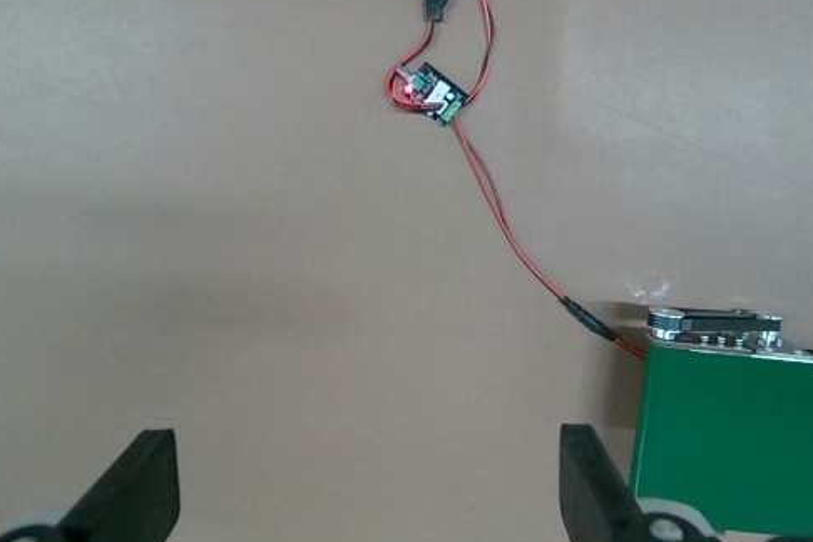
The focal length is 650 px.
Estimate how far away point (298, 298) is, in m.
0.592
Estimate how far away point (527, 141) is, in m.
0.578
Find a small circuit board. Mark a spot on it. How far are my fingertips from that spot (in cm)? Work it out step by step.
Where the fingertips would meet: at (372, 441), depth ≈ 16.4 cm
Small circuit board: at (435, 89), depth ≈ 56.5 cm
Forward = object depth - fingertip depth = 56.5 - 16.4 = 40.1 cm
Right of the fingertips ≈ 3.0 cm
Down from the fingertips ≈ -15.5 cm
Total distance = √(forward² + right² + down²) = √(40.1² + 3.0² + (-15.5)²) = 43.1 cm
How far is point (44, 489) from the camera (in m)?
0.609
